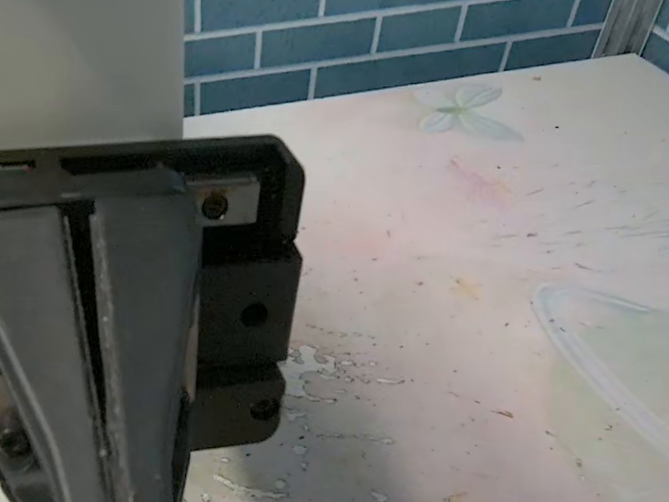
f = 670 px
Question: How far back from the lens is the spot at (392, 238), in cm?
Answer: Its depth is about 54.4 centimetres.

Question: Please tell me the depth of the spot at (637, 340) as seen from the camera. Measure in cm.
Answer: It's 48.6 centimetres away.

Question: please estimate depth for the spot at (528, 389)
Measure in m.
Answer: The camera is 0.439 metres from the spot at (528, 389).

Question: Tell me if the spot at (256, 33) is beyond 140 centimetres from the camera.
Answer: No

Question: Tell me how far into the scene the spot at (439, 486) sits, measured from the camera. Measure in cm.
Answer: I'd say 37.2 centimetres.

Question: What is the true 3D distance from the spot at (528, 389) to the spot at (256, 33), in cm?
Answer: I get 44.1 centimetres.

